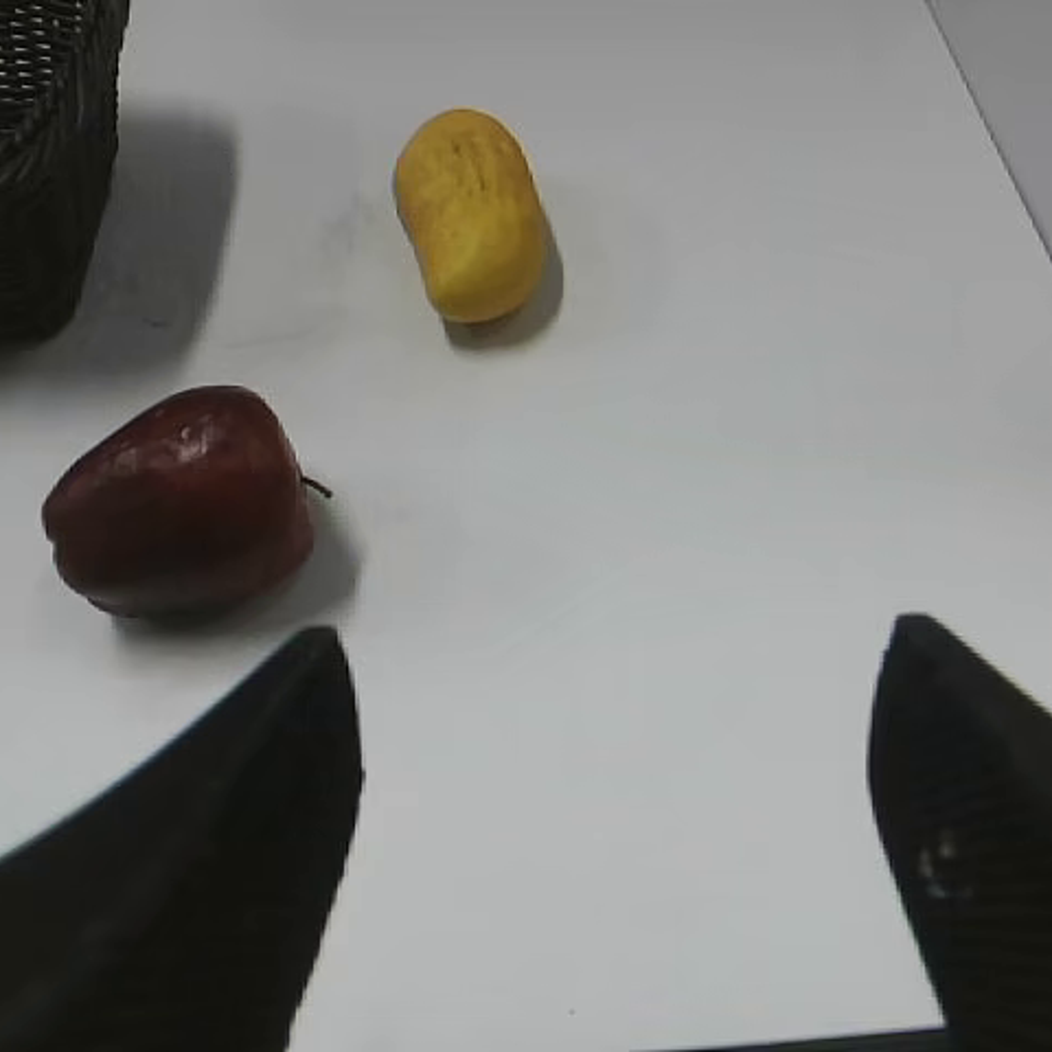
> the move from the basket at 16,154 to the orange-yellow oblong fruit at 470,213 in camera left/right, up/down, forward/back? Measure in metres. Positive means right and up and forward.
(+0.145, -0.002, +0.069)
> Is the orange-yellow oblong fruit at 470,213 wider than 0.11 m in width? (Y/N)
N
> With the orange-yellow oblong fruit at 470,213 as the reference, is the red apple to its left or right in the image?
left
> The red apple is the goal: which vertical direction on screen gets the basket at 16,154 there?
down
